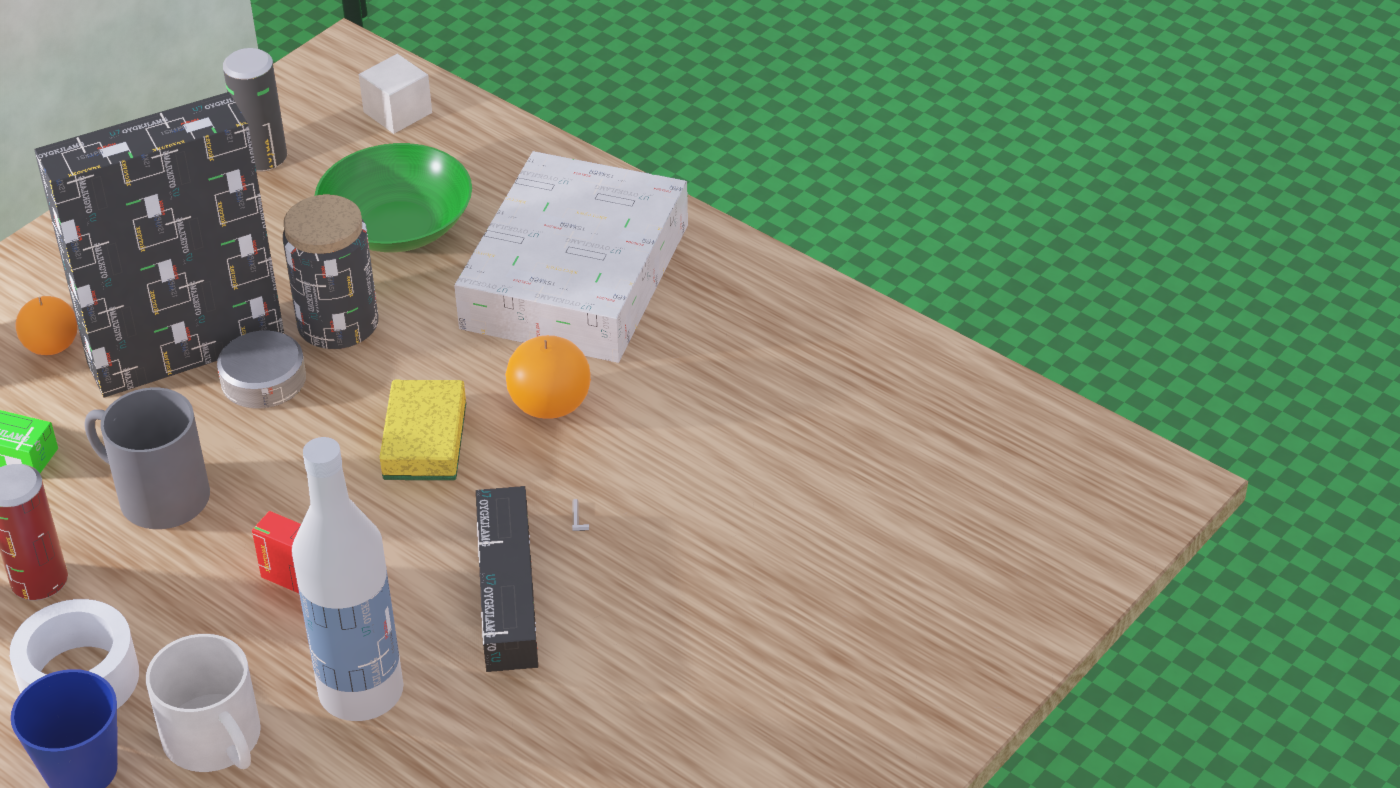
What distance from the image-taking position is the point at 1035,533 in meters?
2.414

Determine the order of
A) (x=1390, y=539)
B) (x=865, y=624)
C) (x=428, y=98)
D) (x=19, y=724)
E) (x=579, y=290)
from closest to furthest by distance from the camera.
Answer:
(x=19, y=724) < (x=865, y=624) < (x=579, y=290) < (x=428, y=98) < (x=1390, y=539)

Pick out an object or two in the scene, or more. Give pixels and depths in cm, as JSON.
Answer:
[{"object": "hex key", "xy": [576, 517], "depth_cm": 243.1}, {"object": "box", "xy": [573, 255], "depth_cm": 261.8}]

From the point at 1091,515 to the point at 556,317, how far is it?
568mm

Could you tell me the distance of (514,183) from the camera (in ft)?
8.868

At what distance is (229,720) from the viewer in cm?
217.3

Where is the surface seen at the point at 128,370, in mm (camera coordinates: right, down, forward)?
(-570, -23, 2557)

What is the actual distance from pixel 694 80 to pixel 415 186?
5.213 ft

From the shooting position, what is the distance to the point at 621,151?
417.7 cm

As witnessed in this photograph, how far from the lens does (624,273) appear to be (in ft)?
8.519

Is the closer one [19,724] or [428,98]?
[19,724]

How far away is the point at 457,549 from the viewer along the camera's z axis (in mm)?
2410

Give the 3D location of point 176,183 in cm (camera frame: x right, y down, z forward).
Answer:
(-49.8, -20.0, 243.8)

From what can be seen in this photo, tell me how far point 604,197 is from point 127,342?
1.684ft

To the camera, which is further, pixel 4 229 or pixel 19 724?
pixel 4 229

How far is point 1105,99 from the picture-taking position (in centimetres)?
425.8

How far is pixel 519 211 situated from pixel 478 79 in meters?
1.698

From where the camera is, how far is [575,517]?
2.431 meters
